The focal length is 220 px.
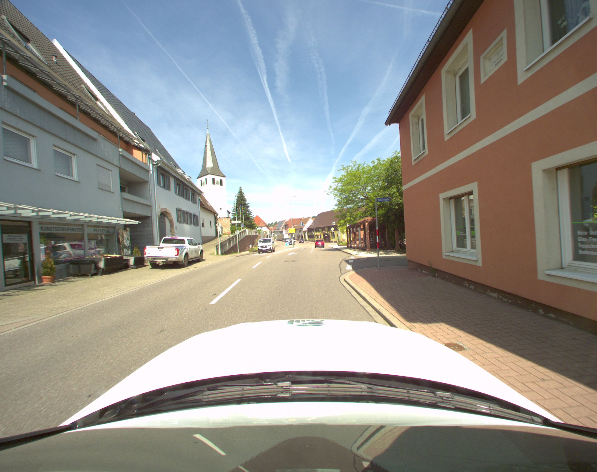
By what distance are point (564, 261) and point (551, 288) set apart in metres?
0.42

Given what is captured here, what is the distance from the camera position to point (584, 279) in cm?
271

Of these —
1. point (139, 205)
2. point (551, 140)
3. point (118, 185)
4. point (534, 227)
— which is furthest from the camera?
point (139, 205)

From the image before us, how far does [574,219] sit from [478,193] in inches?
67.3

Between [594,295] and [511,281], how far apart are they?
3.88 feet

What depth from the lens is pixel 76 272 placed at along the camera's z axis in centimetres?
962

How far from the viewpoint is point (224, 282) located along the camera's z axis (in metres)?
7.57

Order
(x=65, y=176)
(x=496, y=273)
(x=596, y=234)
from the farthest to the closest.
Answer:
(x=65, y=176) → (x=496, y=273) → (x=596, y=234)

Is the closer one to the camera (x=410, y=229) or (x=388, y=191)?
(x=410, y=229)

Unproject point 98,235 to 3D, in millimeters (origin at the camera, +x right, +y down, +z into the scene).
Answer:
(-11810, 51, 12936)

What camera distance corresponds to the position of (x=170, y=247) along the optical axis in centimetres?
1205

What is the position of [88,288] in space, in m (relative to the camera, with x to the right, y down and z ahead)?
(-7.48, 1.84, 7.80)

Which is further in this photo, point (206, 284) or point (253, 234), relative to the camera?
point (253, 234)

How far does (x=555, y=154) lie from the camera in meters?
3.00

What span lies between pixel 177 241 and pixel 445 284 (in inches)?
551

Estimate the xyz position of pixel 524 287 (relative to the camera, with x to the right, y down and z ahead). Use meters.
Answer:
(3.58, 0.85, 3.61)

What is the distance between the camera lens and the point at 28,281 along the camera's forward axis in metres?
9.08

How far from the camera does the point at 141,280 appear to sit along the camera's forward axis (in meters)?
9.17

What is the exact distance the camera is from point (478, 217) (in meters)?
4.59

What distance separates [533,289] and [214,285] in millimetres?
7528

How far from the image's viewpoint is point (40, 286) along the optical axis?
7831 mm

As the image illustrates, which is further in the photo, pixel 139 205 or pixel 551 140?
pixel 139 205

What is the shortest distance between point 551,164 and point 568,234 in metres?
1.00
